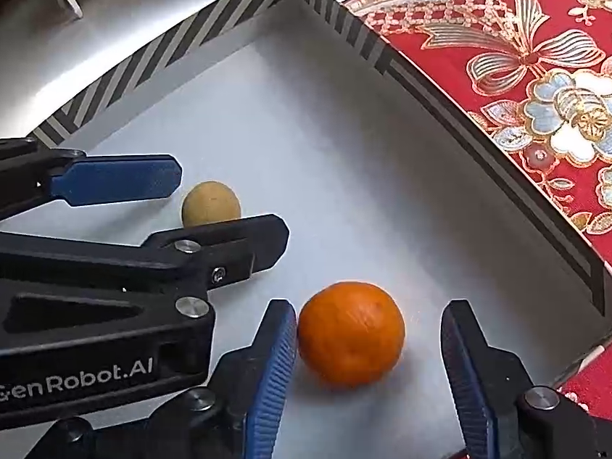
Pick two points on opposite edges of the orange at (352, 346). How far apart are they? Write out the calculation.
Real size ≈ 3.2 cm
Edges: (352, 281), (352, 388)
Size in pixels = 388 - 281 = 107 px
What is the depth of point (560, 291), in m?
0.128
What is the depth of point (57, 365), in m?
0.061
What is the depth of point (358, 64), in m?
0.193
